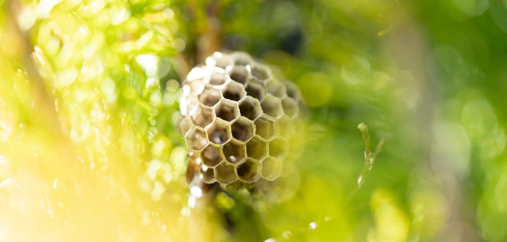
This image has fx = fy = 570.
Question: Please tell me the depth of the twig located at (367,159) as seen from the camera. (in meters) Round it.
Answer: Roughly 0.14 m from the viewpoint.

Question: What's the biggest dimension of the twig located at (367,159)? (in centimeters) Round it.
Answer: It comes to about 2 cm.

